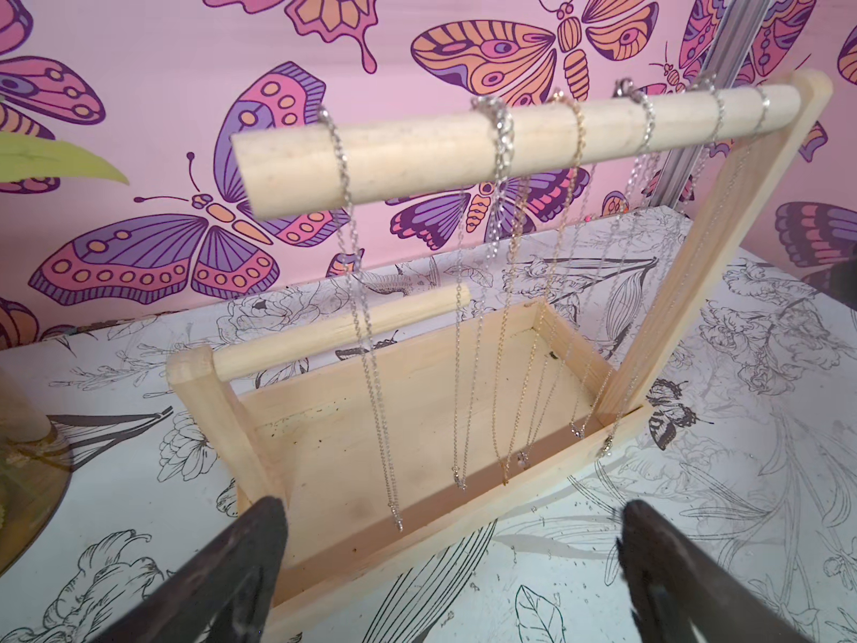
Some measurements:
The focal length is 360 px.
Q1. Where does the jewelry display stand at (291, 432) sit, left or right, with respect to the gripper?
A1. Looks like left.

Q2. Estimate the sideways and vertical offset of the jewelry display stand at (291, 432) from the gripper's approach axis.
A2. Move the gripper 133 mm to the left and 126 mm down.

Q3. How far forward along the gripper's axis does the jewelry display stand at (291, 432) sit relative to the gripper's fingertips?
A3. 162 mm in the pointing direction.

